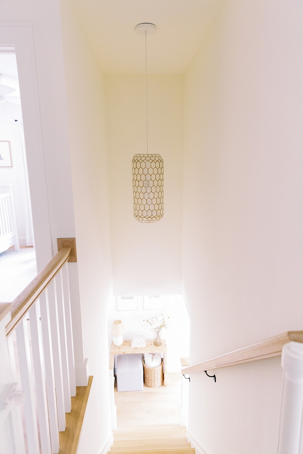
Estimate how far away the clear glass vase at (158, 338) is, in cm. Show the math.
Opposite edges: (155, 329), (155, 346)
Physical size ≈ 34.5 cm
Size in the image = 346 − 329 = 17 px
Focal length ≈ 300 px
Distance from the camera = focal length × physical size ÷ size in the image = 300 × 34.5 ÷ 17 = 608.8 cm
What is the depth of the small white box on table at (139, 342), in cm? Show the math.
Opposite edges: (131, 342), (145, 342)
Physical size ≈ 29.7 cm
Size in the image = 145 − 131 = 14 px
Distance from the camera = focal length × physical size ÷ size in the image = 300 × 29.7 ÷ 14 = 636.4 cm
